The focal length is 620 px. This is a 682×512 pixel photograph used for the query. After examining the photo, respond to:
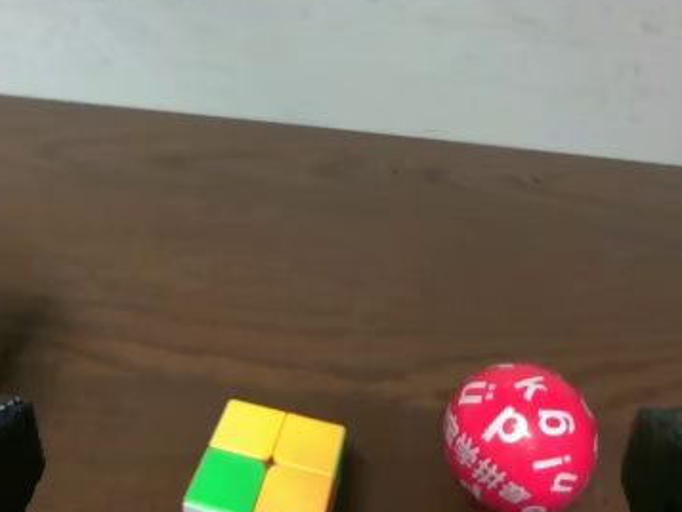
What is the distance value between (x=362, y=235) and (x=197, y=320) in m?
0.145

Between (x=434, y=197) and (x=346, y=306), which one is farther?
(x=434, y=197)

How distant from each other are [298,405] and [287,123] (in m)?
0.357

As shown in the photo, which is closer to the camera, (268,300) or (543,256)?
(268,300)

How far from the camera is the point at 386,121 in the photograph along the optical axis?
1.989 feet

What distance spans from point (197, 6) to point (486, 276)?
351 mm

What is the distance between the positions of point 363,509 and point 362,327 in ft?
0.387

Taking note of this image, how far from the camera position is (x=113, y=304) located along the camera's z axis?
0.364m

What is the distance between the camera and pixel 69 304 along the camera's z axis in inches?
14.16

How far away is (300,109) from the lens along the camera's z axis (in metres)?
0.601

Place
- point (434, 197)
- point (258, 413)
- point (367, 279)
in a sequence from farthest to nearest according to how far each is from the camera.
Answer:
point (434, 197) > point (367, 279) > point (258, 413)

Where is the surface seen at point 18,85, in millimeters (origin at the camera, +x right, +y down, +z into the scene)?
(-318, -168, 591)

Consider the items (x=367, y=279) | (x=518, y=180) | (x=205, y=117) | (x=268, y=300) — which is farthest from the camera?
(x=205, y=117)

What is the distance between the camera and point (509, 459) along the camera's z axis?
0.813 feet

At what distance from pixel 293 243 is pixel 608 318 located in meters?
0.214

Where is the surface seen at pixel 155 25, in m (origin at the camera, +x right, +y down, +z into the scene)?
(-0.171, -0.213, 0.557)

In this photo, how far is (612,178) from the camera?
0.582 m

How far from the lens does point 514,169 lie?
0.579m

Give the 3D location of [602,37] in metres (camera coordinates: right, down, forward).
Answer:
(0.237, -0.198, 0.557)

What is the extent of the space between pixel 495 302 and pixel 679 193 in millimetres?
279

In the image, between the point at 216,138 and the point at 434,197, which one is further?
the point at 216,138

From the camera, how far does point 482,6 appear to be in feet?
1.782

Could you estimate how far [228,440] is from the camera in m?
0.236
